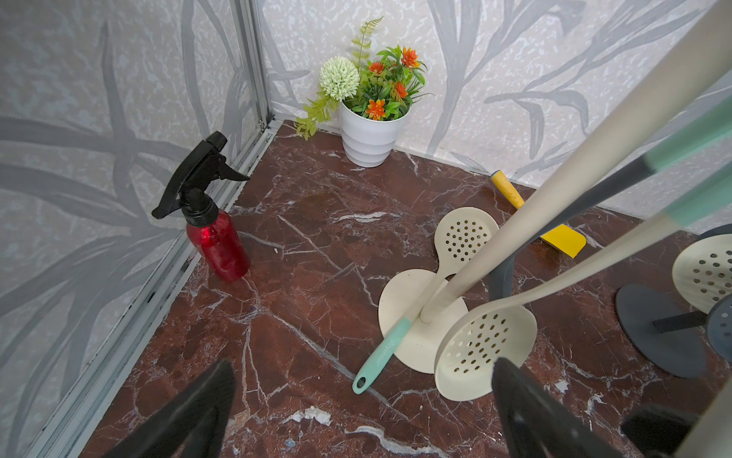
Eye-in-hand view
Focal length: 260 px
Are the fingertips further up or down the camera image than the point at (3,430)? Up
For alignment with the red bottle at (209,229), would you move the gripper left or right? Left
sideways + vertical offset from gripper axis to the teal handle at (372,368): Right by 10 millimetres; down by 203 millimetres
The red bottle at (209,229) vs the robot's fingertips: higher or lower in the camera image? Higher
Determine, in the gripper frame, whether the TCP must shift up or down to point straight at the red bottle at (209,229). Down
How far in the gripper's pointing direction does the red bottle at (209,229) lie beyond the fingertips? 192 millimetres
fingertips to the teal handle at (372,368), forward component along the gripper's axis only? 150 millimetres
